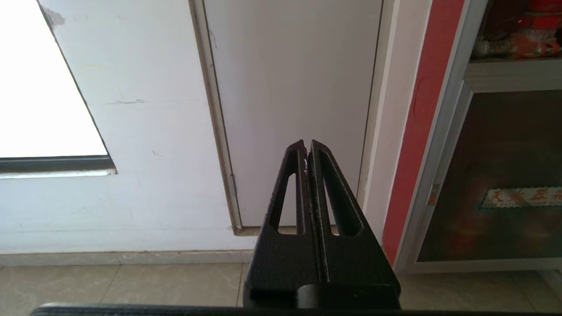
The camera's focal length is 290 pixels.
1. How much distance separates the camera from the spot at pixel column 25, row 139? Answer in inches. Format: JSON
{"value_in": 45.0}
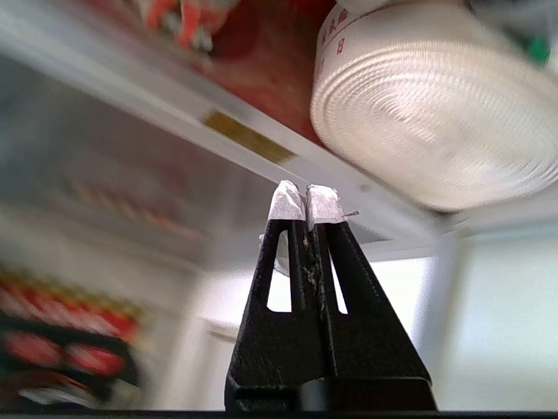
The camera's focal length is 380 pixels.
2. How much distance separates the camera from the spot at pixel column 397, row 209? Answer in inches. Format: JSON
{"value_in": 16.9}
